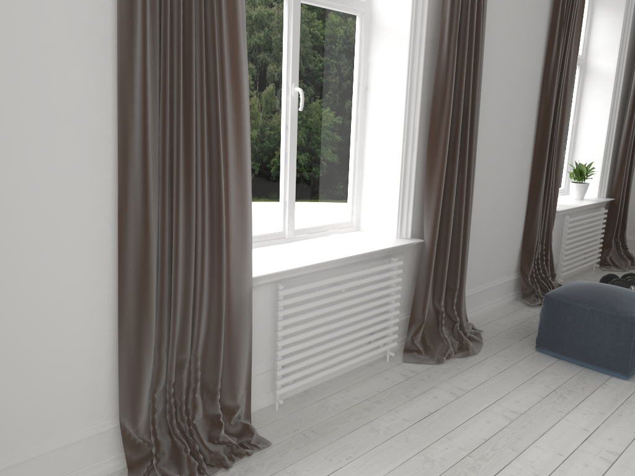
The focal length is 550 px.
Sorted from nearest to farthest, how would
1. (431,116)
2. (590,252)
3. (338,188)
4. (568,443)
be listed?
(568,443), (431,116), (338,188), (590,252)

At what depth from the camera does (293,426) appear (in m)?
2.44

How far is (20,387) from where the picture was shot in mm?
1812

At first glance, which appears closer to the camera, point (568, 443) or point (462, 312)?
point (568, 443)

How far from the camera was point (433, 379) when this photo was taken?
2931mm

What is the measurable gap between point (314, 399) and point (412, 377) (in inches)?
23.3

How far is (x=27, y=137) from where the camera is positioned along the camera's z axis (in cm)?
169

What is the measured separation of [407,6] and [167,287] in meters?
1.97

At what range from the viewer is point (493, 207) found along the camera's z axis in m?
3.84

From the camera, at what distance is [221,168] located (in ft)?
6.65

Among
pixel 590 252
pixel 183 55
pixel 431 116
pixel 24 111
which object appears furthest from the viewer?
pixel 590 252

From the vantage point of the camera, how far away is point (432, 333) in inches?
128

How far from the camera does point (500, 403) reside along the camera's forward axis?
8.89 feet

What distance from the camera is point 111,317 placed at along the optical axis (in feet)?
6.54

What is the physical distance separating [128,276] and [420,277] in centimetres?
178

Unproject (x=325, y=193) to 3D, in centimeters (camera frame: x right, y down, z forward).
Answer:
(4, -26, 316)

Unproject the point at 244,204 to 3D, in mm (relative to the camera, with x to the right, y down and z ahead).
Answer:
(-285, -130, 2151)

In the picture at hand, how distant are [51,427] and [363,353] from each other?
1.66 m

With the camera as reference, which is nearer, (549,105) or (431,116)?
(431,116)

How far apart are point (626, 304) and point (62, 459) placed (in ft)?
9.41

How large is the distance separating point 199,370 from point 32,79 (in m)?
1.18

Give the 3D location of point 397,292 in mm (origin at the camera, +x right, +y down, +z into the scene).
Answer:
(466, 321, 3213)

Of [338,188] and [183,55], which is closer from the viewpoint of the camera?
[183,55]
